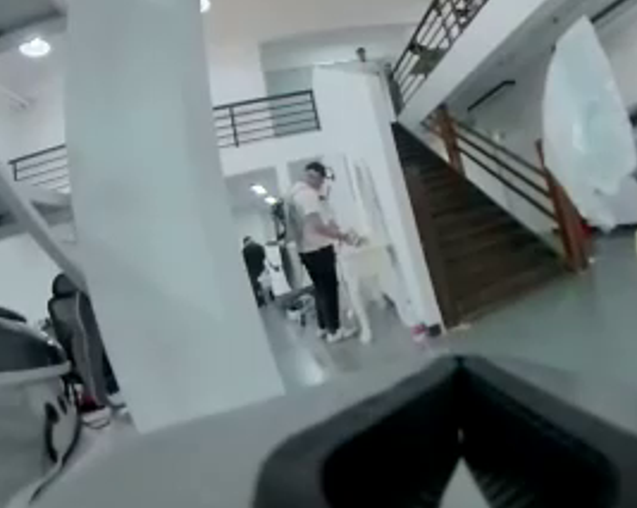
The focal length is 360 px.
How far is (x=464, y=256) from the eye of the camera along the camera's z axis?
3261 mm

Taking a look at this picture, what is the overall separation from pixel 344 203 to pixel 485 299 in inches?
96.18

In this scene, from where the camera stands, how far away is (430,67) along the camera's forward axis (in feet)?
17.234

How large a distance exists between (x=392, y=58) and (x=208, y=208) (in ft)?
25.049

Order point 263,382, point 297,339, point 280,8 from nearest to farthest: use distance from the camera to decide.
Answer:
point 263,382, point 297,339, point 280,8

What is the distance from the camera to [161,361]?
0.592 meters

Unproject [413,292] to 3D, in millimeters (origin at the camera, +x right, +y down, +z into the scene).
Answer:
(713, 308, 2726)

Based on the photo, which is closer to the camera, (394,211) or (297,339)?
(394,211)

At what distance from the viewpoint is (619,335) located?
1540 millimetres

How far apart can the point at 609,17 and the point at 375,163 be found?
2609mm

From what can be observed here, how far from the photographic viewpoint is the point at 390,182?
267.5 centimetres

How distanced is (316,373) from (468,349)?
3.829ft

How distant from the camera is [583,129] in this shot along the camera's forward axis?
12.9 centimetres

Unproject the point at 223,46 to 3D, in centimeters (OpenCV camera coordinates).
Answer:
(-200.9, -377.8, 632.0)

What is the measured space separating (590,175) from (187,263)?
56.5 cm

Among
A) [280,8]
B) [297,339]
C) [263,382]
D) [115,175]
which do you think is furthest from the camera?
[280,8]

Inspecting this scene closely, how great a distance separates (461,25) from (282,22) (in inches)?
152.06

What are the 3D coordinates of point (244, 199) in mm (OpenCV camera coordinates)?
(-1454, -1033, 7201)

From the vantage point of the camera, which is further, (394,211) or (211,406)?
(394,211)

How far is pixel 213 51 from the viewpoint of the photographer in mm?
6332

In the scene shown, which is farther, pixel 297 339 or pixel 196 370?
pixel 297 339

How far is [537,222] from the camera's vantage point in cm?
422.4

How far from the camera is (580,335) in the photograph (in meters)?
1.758
